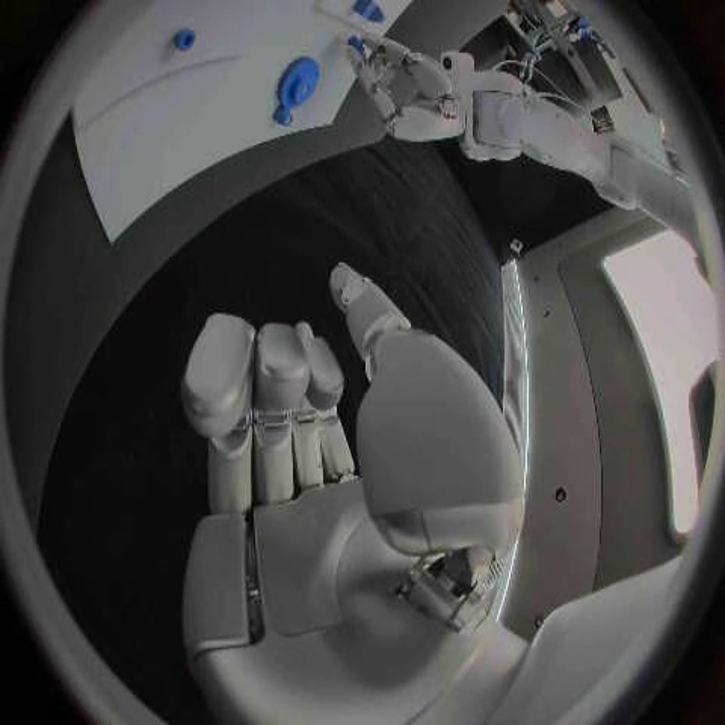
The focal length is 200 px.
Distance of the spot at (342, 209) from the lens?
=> 3 feet
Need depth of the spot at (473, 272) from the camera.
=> 6 feet
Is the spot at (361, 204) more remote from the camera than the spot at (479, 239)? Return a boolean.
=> false
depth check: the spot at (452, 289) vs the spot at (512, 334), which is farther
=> the spot at (512, 334)
